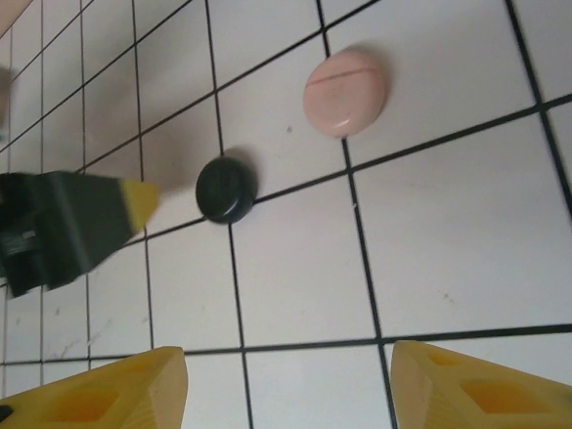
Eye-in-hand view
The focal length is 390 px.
the spot at pixel (31, 411) vs the spot at pixel (528, 264) nearer ... spot at pixel (31, 411)
closer to viewer the spot at pixel (239, 40) vs the spot at pixel (528, 265) ... spot at pixel (528, 265)
shallower of the spot at pixel (544, 204) and the spot at pixel (497, 407) ... spot at pixel (497, 407)
depth reading for the spot at pixel (257, 170) (centimetres) ... 27.7
the spot at pixel (528, 265) distance from the spot at pixel (544, 204) (centimetres) ... 2.9
Euclidean distance the spot at pixel (257, 170) to the spot at pixel (31, 411) (centimetres) ... 22.6
